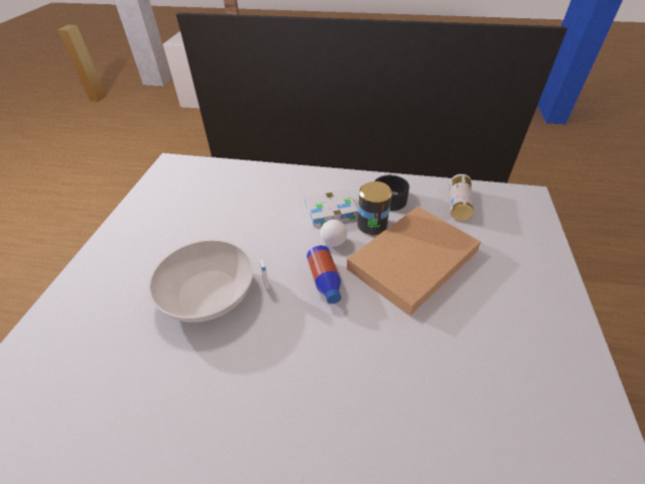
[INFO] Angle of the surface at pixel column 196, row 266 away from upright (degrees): 50
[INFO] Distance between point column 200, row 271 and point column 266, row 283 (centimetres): 16.0
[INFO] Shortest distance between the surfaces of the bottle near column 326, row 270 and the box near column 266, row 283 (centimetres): 9.2
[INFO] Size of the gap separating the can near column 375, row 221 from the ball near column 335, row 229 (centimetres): 4.3
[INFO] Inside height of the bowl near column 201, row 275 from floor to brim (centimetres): 5.4
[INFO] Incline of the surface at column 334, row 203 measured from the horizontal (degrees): 0
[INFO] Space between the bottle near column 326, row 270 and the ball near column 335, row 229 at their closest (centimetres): 2.5
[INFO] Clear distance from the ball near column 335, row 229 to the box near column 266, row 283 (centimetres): 15.4
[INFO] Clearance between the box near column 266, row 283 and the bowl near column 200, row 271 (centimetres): 1.5
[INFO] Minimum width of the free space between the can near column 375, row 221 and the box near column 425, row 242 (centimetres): 1.7
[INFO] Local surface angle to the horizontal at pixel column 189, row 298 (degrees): 0
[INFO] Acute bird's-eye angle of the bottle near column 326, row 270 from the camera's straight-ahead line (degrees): 14
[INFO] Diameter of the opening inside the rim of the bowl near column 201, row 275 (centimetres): 19.6
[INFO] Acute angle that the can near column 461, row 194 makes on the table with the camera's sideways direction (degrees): 77
